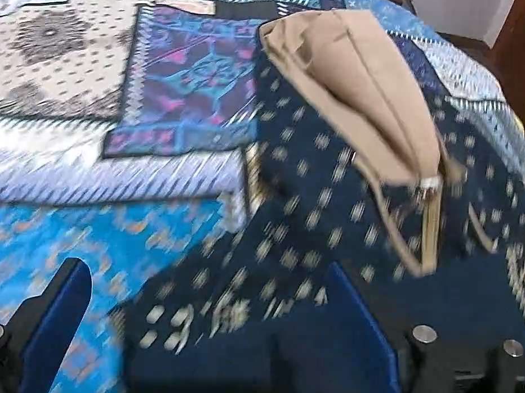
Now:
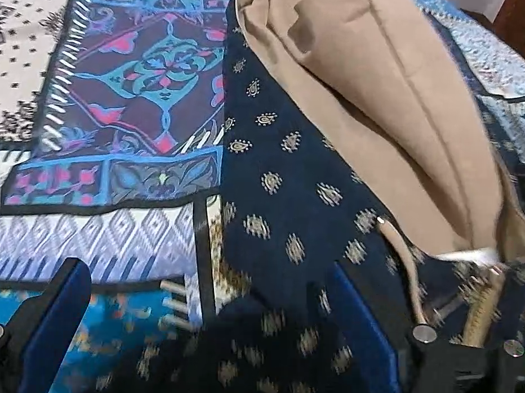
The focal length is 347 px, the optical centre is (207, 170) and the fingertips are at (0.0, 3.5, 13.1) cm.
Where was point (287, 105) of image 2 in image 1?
[296, 95]
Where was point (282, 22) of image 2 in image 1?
[292, 44]
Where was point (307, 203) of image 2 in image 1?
[308, 146]
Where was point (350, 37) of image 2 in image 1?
[334, 52]
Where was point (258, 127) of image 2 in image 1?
[278, 107]
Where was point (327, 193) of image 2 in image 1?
[320, 142]
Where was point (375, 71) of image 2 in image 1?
[350, 73]
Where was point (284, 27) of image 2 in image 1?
[293, 47]
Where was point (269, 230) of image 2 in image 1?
[286, 158]
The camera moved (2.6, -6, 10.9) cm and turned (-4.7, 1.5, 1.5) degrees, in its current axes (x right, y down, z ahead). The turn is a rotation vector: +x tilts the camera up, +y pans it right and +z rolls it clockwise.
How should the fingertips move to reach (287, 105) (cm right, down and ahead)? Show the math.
Same point in image 1: (296, 95)
Lens distortion: too large to triangulate
Depth by eye: about 19.0 cm
Right of the camera: about 4.5 cm
Down from the camera: about -3.7 cm
From the fingertips = (right, down, depth) - fingertips = (4.5, -3.7, 19.0) - (0.0, 3.5, 13.1) = (4.5, -7.2, 5.9) cm
Would closing now pinch that exact spot? no
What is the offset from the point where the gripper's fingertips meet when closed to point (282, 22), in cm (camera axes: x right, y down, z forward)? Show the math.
Same point in image 1: (292, 44)
Lens distortion: too large to triangulate
Depth by eye: about 23.0 cm
Right of the camera: about 5.4 cm
Down from the camera: about -10.7 cm
From the fingertips = (right, down, depth) - fingertips = (5.4, -10.7, 23.0) - (0.0, 3.5, 13.1) = (5.4, -14.2, 9.9) cm
Would closing now pinch that exact spot? no
